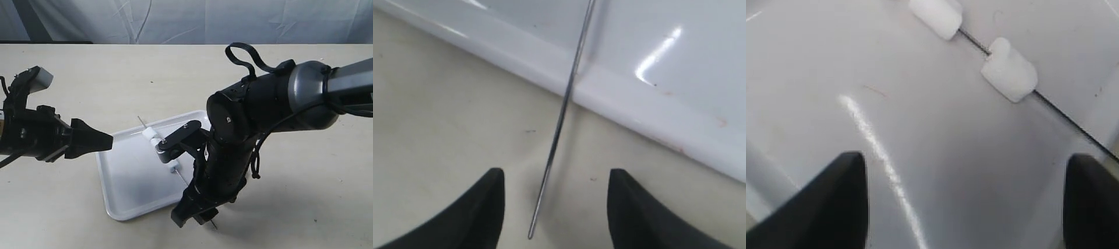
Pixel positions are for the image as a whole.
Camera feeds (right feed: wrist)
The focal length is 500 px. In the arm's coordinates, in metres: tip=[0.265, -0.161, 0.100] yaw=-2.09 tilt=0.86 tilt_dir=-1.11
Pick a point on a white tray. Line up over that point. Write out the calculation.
White tray: pixel (762, 67)
Where the gripper would land: (820, 202)
Gap right in the picture ~ -0.029 m
Gap up in the picture ~ 0.054 m
Picture right, in the arm's axes = (cos(yaw), sin(yaw)) = (cos(-2.09), sin(-2.09)) = (-0.496, -0.868)
Picture up, in the arm's axes = (-sin(yaw), cos(yaw)) = (0.868, -0.496)
Move = gap right * picture right + gap up * picture up = -0.029 * (-0.496, -0.868) + 0.054 * (0.868, -0.496) = (0.061, -0.002) m
Goal = tip + move = (0.265, -0.161) + (0.061, -0.002) = (0.326, -0.163) m
Length of the move = sqrt(0.061**2 + (-0.002)**2) = 0.061 m
Lined up to begin with (within 0.02 m)? 0.061 >= 0.02, so no
